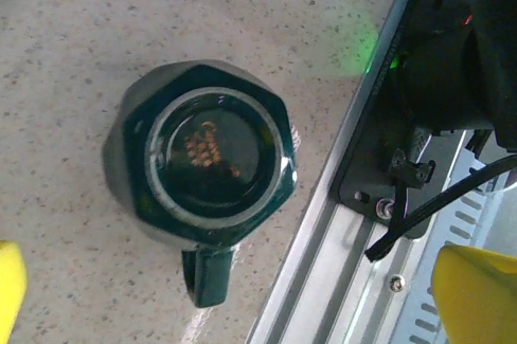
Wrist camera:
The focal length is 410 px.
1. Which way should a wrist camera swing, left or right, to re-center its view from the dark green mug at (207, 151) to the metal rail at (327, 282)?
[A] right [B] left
A
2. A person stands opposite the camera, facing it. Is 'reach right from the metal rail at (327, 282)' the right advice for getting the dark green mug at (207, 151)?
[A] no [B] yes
B
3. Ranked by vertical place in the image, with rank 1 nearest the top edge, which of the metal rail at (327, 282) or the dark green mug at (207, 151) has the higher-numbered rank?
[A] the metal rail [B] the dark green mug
A
